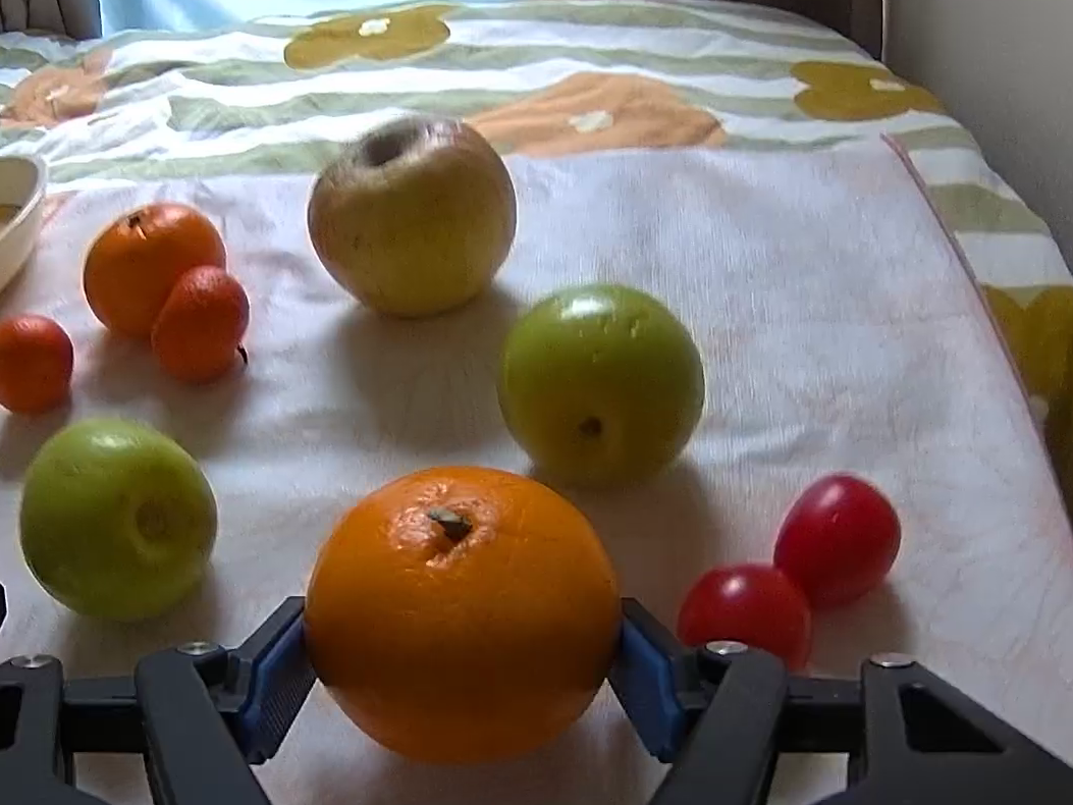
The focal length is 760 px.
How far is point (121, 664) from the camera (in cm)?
18.2
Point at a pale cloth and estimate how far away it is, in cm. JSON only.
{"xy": [816, 281], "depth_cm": 25.9}
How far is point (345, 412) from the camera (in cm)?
24.1
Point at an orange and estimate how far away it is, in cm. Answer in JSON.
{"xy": [460, 598], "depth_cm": 11.1}
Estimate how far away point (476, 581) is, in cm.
11.3
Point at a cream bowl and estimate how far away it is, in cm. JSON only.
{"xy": [7, 179], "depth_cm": 37.8}
